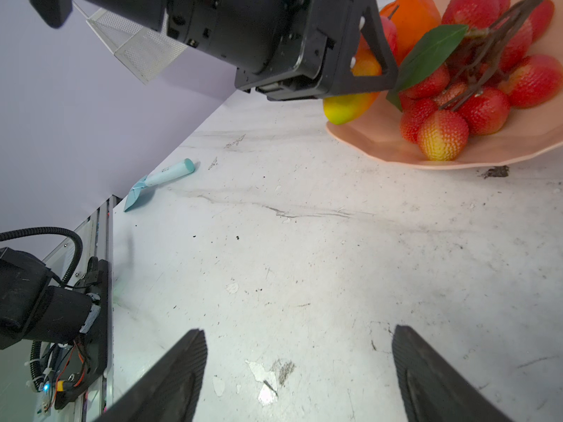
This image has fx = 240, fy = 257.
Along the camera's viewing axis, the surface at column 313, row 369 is 19.2 centimetres out.
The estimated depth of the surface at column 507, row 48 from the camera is 17.1 centimetres.
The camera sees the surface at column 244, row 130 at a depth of 44.6 centimetres.
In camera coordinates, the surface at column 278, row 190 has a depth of 31.5 centimetres.
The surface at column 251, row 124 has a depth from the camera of 44.1 centimetres.
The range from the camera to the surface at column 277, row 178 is 32.8 centimetres.
